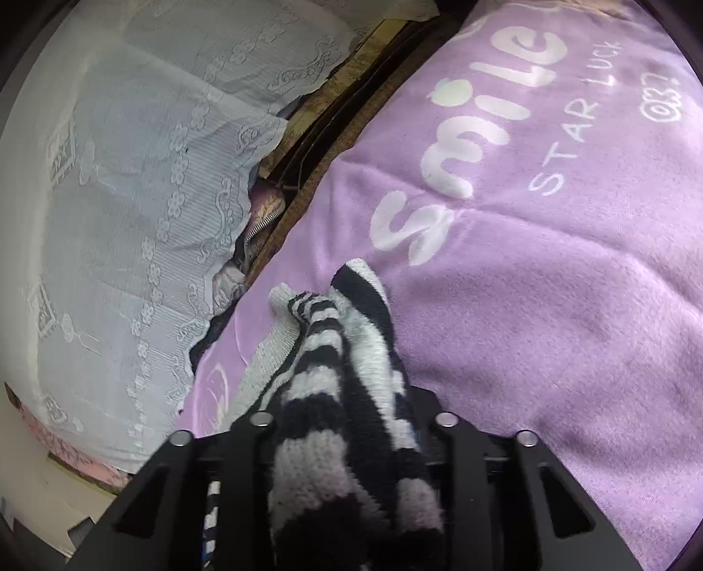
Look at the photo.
(1) Point to a purple blanket, then give the depth in inches. (Use "absent" if it's out of view.)
Solution: column 553, row 307, 2.8 inches
(2) Compute the depth of the spot at pixel column 492, row 212 in camera coordinates. In inches, please. Digits only.
Solution: 4.5
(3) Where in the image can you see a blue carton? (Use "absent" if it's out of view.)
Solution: absent
